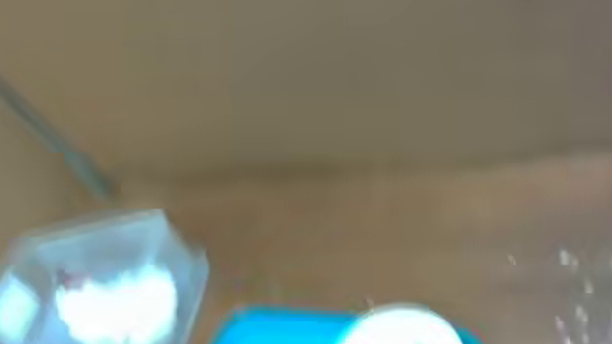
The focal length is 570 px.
Q: What's the 3D distance the brown cardboard wall at x=339, y=14 to the spot at pixel x=71, y=95, in millimeters?
A: ~470 mm
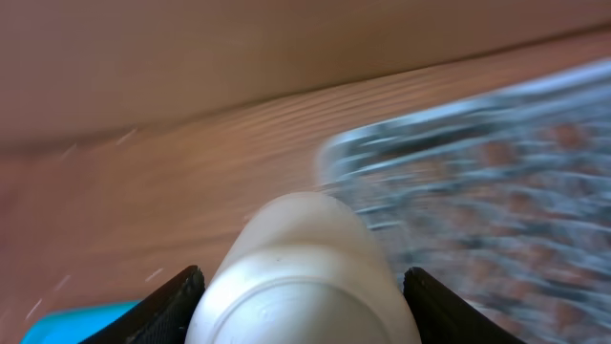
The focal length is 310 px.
Q: What's the 3D distance the spot at pixel x=247, y=116 to the small white cup at x=305, y=272, in millimeters?
A: ~348 mm
